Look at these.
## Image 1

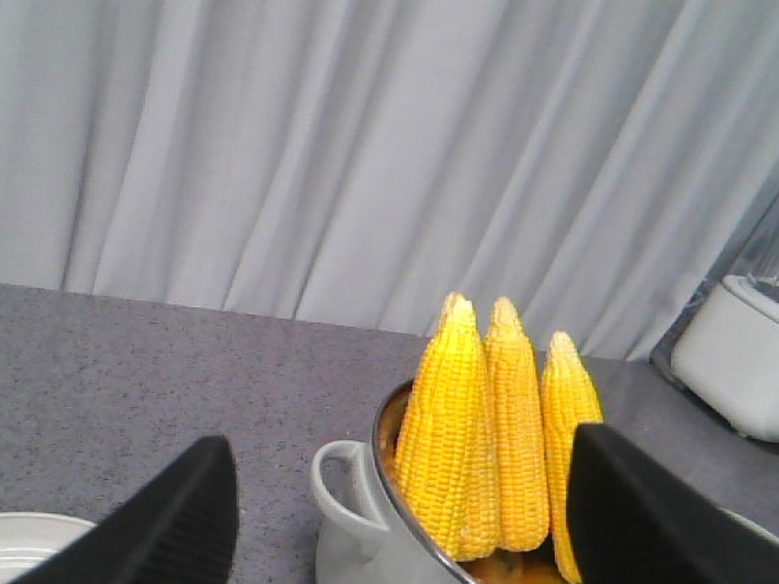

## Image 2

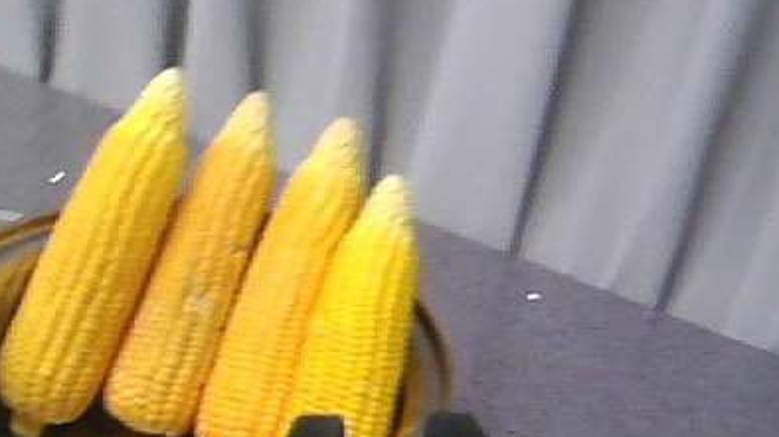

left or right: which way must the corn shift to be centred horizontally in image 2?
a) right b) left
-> a) right
